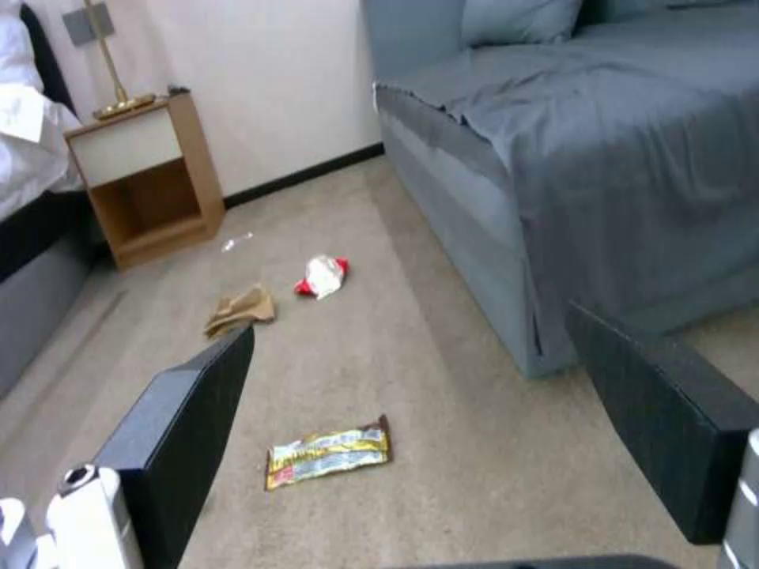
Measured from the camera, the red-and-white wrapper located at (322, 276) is 1041 millimeters away.
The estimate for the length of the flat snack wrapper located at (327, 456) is 205 millimeters.
